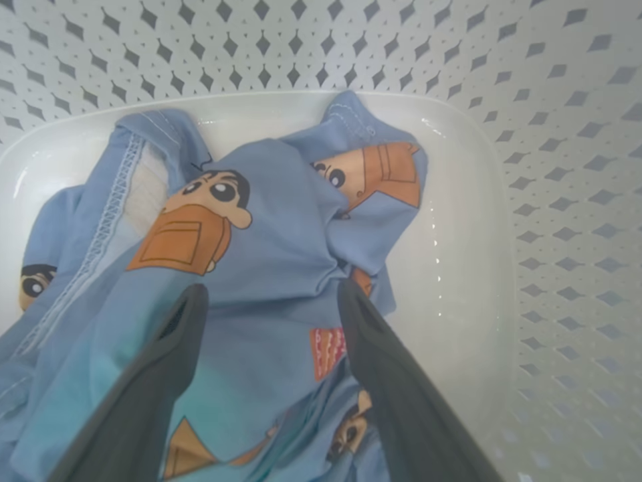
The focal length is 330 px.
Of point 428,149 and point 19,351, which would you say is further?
point 428,149

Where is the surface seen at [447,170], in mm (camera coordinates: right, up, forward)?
(53, 30, 145)

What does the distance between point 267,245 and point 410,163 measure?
0.223ft

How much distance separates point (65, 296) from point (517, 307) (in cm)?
18.4

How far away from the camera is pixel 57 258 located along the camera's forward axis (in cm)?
12.1

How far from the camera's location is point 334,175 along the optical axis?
132 millimetres

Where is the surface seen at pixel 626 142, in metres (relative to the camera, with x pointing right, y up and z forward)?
(0.088, 0.029, 0.100)

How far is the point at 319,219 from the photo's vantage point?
11.5 cm

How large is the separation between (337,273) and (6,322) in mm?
146

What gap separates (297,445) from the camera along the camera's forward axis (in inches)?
4.39

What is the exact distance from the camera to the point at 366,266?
0.389 feet

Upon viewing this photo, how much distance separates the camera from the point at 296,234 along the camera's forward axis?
10.9 cm

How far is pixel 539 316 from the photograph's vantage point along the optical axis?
0.142 meters

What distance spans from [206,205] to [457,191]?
10.3 centimetres

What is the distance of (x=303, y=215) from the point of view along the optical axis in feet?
0.365

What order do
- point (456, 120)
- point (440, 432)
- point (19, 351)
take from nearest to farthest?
point (440, 432) → point (19, 351) → point (456, 120)

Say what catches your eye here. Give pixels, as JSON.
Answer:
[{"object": "cream basket", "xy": [556, 134]}]

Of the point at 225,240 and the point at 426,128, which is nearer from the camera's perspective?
the point at 225,240
